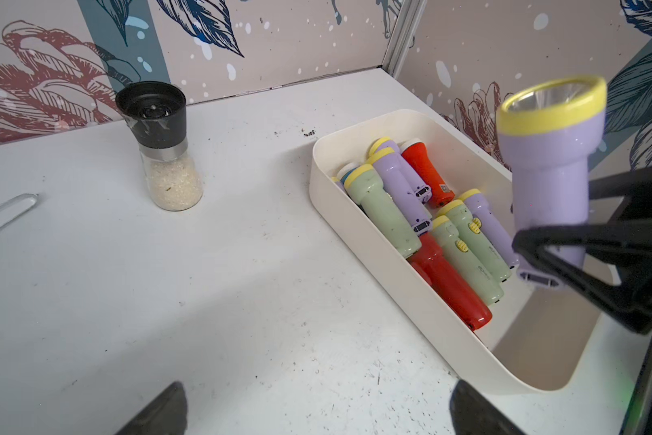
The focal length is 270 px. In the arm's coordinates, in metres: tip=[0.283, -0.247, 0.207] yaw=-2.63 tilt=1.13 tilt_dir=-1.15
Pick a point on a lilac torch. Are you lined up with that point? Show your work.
Lilac torch: pixel (548, 168)
Going straight down, the gripper lands at: (275, 434)
Offset right in the picture ≈ 0.123 m
Offset up in the picture ≈ 0.101 m
Picture right, in the arm's axes = (cos(yaw), sin(yaw)) = (cos(-2.63), sin(-2.63)) = (-0.872, -0.490)
Picture up, in the arm's axes = (-sin(yaw), cos(yaw)) = (0.490, -0.872)
Move = offset right * picture right + offset up * picture up = 0.123 * (-0.872, -0.490) + 0.101 * (0.490, -0.872) = (-0.058, -0.148) m
Goal = tip + move = (0.283, -0.247) + (-0.058, -0.148) = (0.225, -0.395) m
Distance to move = sqrt((-0.058)^2 + (-0.148)^2) = 0.159 m
Lined up (within 0.02 m)? 0.159 >= 0.02, so no
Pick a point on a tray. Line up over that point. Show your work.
Tray: pixel (390, 273)
Going straight down, the gripper lands at: (275, 434)
Offset right in the picture ≈ 0.116 m
Offset up in the picture ≈ 0.144 m
Picture right, in the arm's axes = (cos(yaw), sin(yaw)) = (cos(-2.63), sin(-2.63)) = (-0.872, -0.490)
Picture up, in the arm's axes = (-sin(yaw), cos(yaw)) = (0.490, -0.872)
Move = offset right * picture right + offset up * picture up = 0.116 * (-0.872, -0.490) + 0.144 * (0.490, -0.872) = (-0.031, -0.182) m
Goal = tip + move = (0.283, -0.247) + (-0.031, -0.182) = (0.252, -0.429) m
Distance to move = sqrt((-0.031)^2 + (-0.182)^2) = 0.185 m
Lined up already (within 0.02 m)? 0.185 >= 0.02, so no
